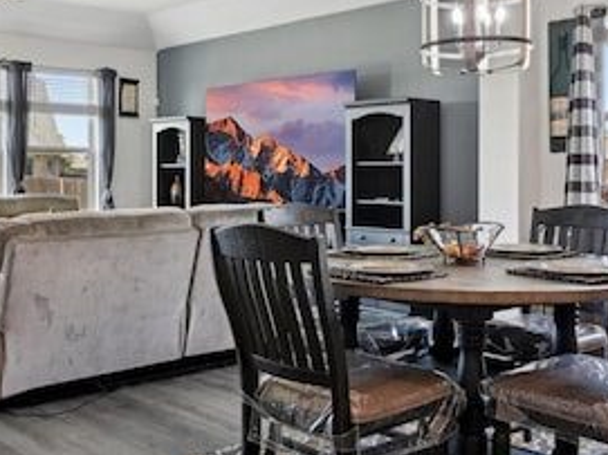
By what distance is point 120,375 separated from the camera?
4479 mm

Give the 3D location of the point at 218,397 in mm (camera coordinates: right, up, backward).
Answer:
(-437, -867, -4198)

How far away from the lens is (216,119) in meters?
7.82

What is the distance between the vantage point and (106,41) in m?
8.50

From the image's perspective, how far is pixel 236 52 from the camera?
25.7ft

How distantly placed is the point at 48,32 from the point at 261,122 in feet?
8.48

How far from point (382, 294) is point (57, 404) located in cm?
236

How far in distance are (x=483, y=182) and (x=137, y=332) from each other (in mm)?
2652

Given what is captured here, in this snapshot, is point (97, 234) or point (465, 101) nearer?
point (97, 234)

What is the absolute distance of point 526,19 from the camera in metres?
2.94

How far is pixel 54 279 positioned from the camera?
3.91 m

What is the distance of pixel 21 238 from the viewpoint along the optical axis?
3.74 meters

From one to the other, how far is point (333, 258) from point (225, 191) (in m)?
4.99

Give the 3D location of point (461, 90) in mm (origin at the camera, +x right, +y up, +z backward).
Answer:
(1176, 1030, -5912)

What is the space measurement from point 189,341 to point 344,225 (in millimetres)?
2194

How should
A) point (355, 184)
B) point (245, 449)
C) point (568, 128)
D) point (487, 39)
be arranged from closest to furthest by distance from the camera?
point (245, 449) → point (487, 39) → point (568, 128) → point (355, 184)

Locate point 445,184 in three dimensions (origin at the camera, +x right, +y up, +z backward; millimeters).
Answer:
(1080, 334, -6092)

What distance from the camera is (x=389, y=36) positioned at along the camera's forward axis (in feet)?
20.9

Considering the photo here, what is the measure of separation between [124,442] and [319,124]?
3.74 metres

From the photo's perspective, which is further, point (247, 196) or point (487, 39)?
point (247, 196)

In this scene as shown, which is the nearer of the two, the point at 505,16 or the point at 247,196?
the point at 505,16

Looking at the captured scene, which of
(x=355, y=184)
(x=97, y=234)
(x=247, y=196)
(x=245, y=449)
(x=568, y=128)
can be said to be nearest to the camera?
(x=245, y=449)

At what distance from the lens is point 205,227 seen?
14.6 ft
